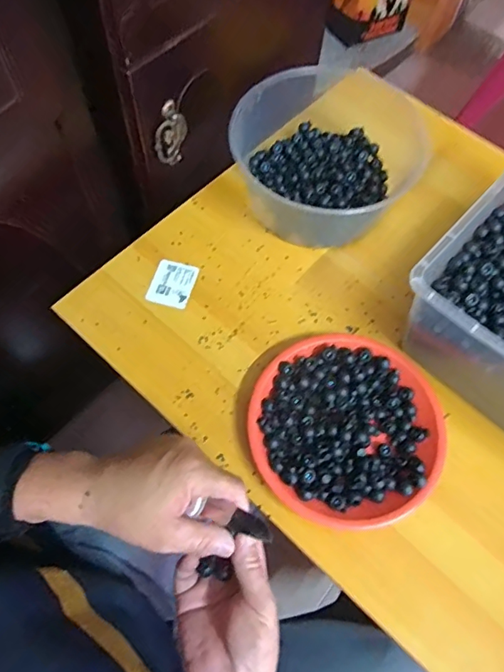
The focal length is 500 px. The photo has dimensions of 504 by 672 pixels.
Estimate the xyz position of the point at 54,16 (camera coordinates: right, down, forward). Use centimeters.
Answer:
(-17.0, -27.4, 42.6)

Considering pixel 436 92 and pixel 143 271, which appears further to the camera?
pixel 436 92

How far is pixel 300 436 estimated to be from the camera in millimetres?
508

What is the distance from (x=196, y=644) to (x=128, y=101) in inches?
20.33

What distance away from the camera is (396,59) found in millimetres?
1457

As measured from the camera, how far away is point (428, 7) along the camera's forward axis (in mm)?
1352

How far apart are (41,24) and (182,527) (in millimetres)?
435

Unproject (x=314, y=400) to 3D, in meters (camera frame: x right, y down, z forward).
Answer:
(0.065, 0.067, 0.517)

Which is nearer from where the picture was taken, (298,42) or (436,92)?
(298,42)

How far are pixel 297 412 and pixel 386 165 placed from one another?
0.352 metres

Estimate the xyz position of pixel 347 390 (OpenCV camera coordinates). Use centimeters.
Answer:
(9.9, 5.7, 51.4)

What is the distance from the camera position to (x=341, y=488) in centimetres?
48.5

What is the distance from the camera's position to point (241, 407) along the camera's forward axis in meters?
0.532

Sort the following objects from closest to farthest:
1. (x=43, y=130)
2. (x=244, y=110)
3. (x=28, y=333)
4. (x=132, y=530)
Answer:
(x=132, y=530) → (x=43, y=130) → (x=244, y=110) → (x=28, y=333)

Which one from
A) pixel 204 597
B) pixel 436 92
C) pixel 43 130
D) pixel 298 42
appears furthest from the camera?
pixel 436 92

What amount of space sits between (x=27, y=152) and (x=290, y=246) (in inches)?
12.22

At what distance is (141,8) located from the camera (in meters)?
0.466

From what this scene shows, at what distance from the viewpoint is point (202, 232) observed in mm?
627

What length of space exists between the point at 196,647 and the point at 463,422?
0.355m

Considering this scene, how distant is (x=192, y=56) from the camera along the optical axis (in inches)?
21.93

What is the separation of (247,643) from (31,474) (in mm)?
204

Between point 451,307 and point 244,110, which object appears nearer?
point 451,307

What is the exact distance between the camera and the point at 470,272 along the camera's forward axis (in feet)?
1.673
